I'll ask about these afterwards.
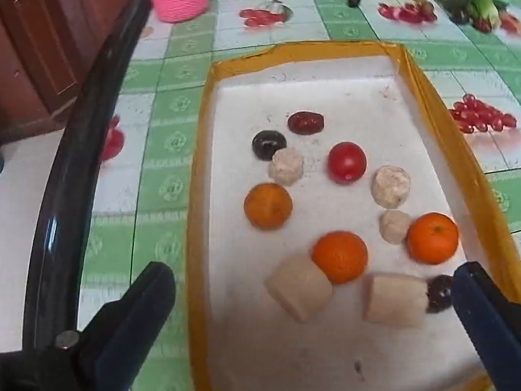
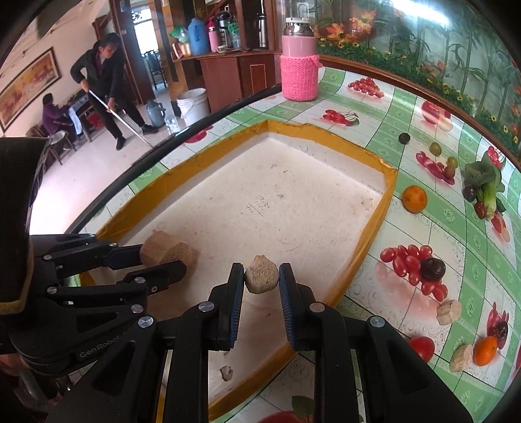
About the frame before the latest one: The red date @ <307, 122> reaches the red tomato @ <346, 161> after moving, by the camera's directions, 0.029 metres right, 0.033 metres down and 0.037 metres back.
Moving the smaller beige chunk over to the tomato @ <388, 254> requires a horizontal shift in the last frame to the right.
